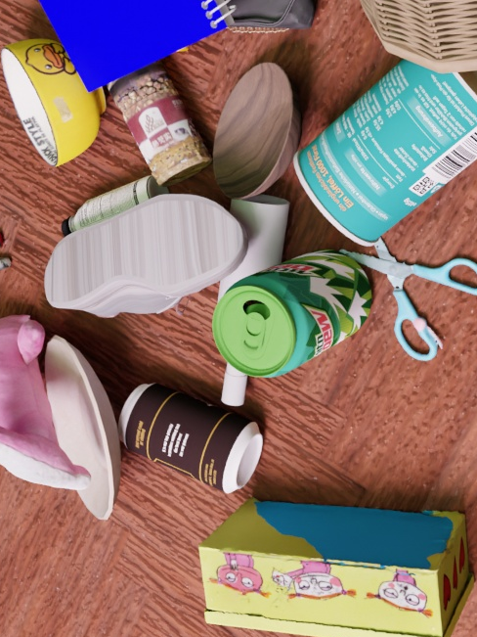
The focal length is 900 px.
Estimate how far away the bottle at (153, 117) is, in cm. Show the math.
Edge pixels: (133, 72), (186, 178)
True size ~ 10.9 cm
Size in pixels = sqrt((186 - 133)**2 + (178 - 72)**2) = 119 px
Distance = focal length * true size / size in pixels = 900 * 10.9 / 119 = 82.4 cm
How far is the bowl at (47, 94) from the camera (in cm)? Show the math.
Edge pixels: (16, 42), (77, 157)
True size ~ 12.3 cm
Size in pixels = sqrt((77 - 16)**2 + (157 - 42)**2) = 130 px
Distance = focal length * true size / size in pixels = 900 * 12.3 / 130 = 85.2 cm
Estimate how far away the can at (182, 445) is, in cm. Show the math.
Edge pixels: (123, 406), (257, 465)
True size ~ 14.1 cm
Size in pixels = sqrt((257 - 123)**2 + (465 - 406)**2) = 146 px
Distance = focal length * true size / size in pixels = 900 * 14.1 / 146 = 86.9 cm
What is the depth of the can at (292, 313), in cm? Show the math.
Edge pixels: (217, 349), (367, 274)
True size ~ 14.0 cm
Size in pixels = sqrt((367 - 217)**2 + (349 - 274)**2) = 168 px
Distance = focal length * true size / size in pixels = 900 * 14.0 / 168 = 75.0 cm
